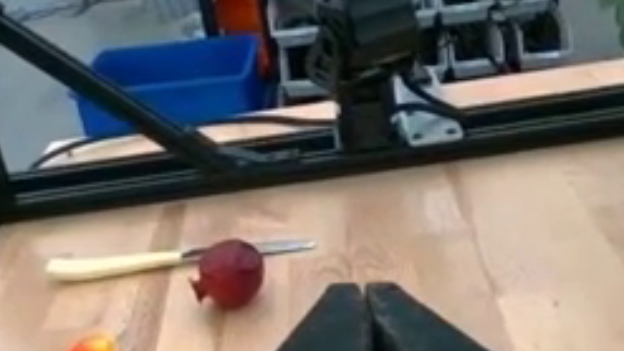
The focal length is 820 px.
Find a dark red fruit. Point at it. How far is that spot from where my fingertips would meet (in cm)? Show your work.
Where the fingertips would meet: pixel (356, 314), depth ≈ 10.9 cm
Dark red fruit: pixel (228, 281), depth ≈ 57.5 cm
Forward = object depth − fingertip depth = 57.5 − 10.9 = 46.6 cm
Right of the fingertips ≈ -4.5 cm
Down from the fingertips ≈ 5.6 cm
Straight-line distance = √(forward² + right² + down²) = √(46.6² + (-4.5)² + 5.6²) = 47.2 cm
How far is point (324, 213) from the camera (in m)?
0.692
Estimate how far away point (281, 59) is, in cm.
247.0
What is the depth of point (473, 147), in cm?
73.7
